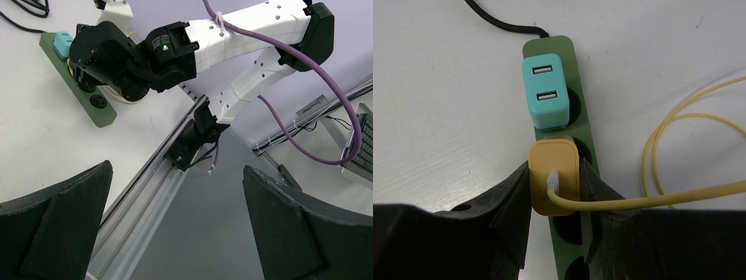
> Estimate the real-world distance between the green power strip at (548, 46) and the yellow plug at (554, 166). Measure in cm. Round it. Spell it out.
Eleven centimetres
> Range to the yellow plug at (554, 166)? Measure in cm. Round it. Spell it out.
Thirteen centimetres
> Which one's further back, the teal USB charger at (544, 90) or the spot at (631, 169)?
The spot at (631, 169)
> camera to the spot at (515, 176) longer than camera to the spot at (454, 113)? Answer yes or no.
No
> Estimate, in the real 3D scene, the distance from the teal USB charger at (544, 90) to the spot at (454, 113). Measure in cm. Round it. Spell it out.
Eleven centimetres
